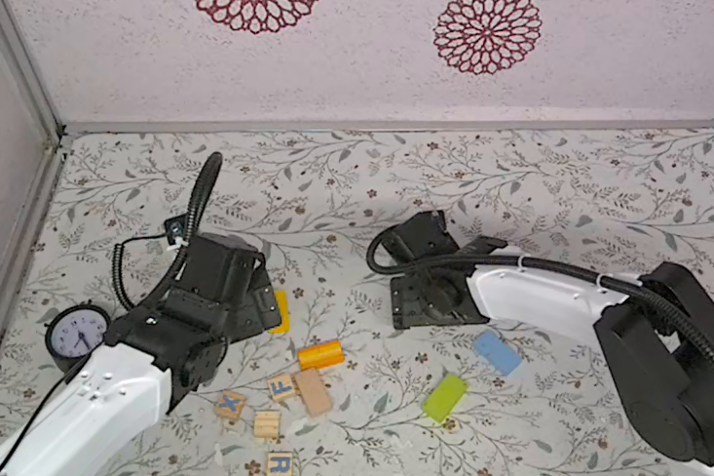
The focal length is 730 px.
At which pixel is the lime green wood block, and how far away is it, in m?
(439, 405), 0.920 m
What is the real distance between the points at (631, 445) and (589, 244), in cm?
30.6
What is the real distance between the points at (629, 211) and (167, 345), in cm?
79.2
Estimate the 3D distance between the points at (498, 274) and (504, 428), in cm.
31.0
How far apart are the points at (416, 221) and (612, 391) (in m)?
0.368
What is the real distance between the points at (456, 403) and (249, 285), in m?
0.370
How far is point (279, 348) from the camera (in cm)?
97.8
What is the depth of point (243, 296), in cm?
68.8
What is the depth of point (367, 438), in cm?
89.9
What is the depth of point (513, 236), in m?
1.098
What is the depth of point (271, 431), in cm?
89.1
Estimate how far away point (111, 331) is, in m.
0.593
